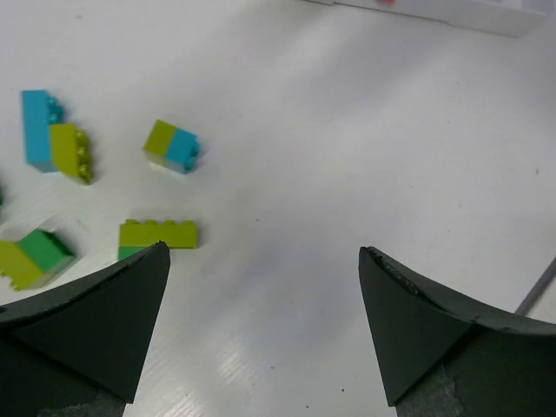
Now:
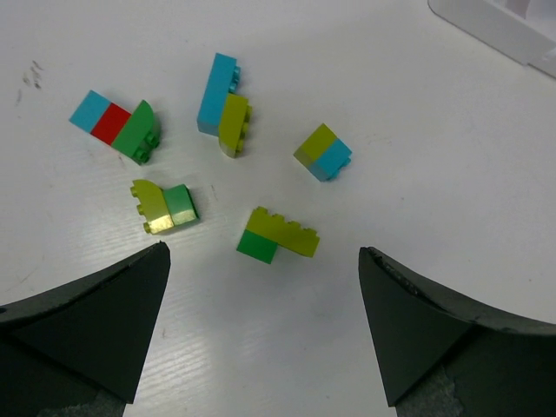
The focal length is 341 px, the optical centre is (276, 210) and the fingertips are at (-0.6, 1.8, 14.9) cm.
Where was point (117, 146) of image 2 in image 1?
out of view
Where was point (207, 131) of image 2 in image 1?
[48, 170]
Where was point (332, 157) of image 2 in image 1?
[181, 147]
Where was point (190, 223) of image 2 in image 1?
[67, 264]
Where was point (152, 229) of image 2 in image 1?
[21, 286]
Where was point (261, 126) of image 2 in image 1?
[105, 145]
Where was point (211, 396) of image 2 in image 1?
out of view
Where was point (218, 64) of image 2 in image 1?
[28, 101]
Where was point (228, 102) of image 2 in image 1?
[53, 134]
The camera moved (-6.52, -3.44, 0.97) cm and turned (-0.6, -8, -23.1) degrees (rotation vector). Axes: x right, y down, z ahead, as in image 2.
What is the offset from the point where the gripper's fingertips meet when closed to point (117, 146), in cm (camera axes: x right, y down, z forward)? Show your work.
Match in image 1: out of view, so can't triangulate
Depth ≈ 27.5 cm
Right of the camera = (x − centre x) × depth / focal length = (117 − 276) × 27.5 / 341 = -12.8 cm
Down from the camera = (y − centre y) × depth / focal length = (146 − 210) × 27.5 / 341 = -5.2 cm
From the fingertips = (right, down, depth) − fingertips = (-12.8, -5.2, 27.5) − (-0.6, 1.8, 14.9) = (-12.2, -7.0, 12.6) cm
Would closing now pinch that exact spot? no
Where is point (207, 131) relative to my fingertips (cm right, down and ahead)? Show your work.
Match in image 1: (48, 170)
Lens distortion: small
Corrected for the turn = (48, 170) rotated by (0.6, 8, 23.1) degrees = (141, 98)
Disparity in x = 141 − 207 = -66 px
Pixels from centre = 141 − 276 = -135 px
Depth = (focal length × move right − pixels from centre × move ahead) / disparity = (341 × (-6.52) − (-135) × 0.97) / (-66) = (-2223.32 − (-130.95)) / (-66) = -2092.37 / (-66) = 31.7 cm
Right of the camera = (x − centre x) × depth / focal length = (207 − 276) × 31.7 / 341 = -6.4 cm
Down from the camera = (y − centre y) × depth / focal length = (131 − 210) × 31.7 / 341 = -7.3 cm
From the fingertips = (right, down, depth) − fingertips = (-6.4, -7.3, 31.7) − (-0.6, 1.8, 14.9) = (-5.8, -9.1, 16.8) cm
Would closing now pinch that exact spot? no
